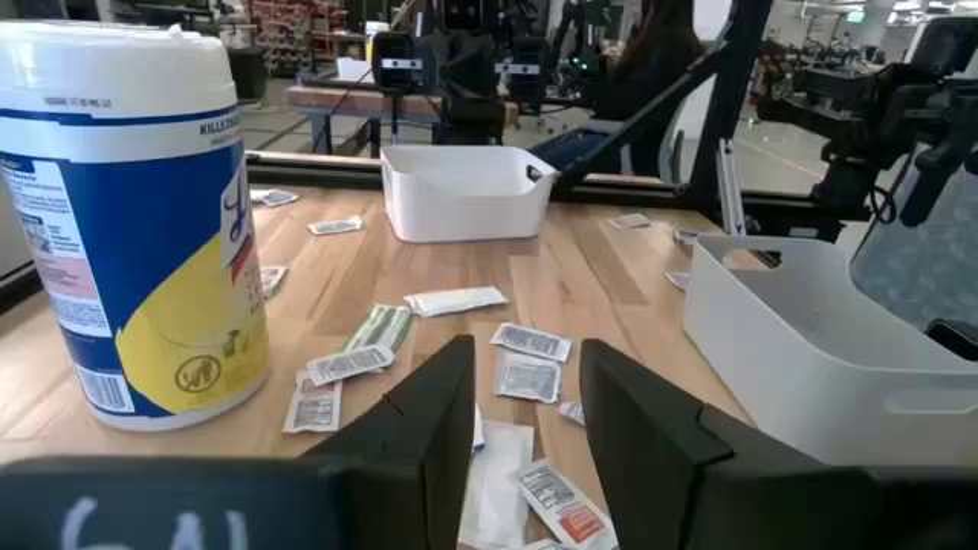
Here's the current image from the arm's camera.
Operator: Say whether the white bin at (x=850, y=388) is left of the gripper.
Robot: No.
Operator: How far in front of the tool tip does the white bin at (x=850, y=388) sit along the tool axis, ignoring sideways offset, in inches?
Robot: 5.4 inches.
